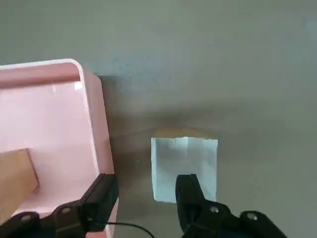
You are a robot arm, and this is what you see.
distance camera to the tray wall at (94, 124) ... 22.4 cm
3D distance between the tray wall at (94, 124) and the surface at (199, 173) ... 13.1 cm
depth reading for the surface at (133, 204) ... 33.4 cm
